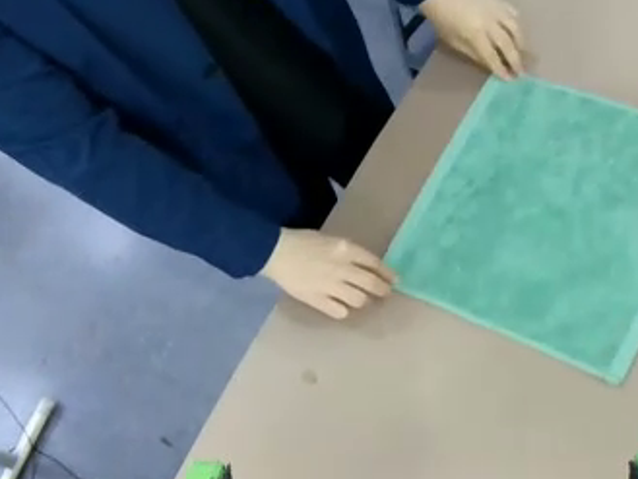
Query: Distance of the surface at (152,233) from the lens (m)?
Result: 0.794 meters or so.
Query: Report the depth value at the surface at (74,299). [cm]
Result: The depth is 238.3 centimeters.
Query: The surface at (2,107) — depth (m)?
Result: Roughly 0.644 meters.
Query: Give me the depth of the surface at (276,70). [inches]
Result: It's 33.8 inches away.
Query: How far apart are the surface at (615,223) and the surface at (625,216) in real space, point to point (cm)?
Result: roughly 1.6 centimeters
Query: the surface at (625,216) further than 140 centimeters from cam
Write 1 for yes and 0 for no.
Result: 0
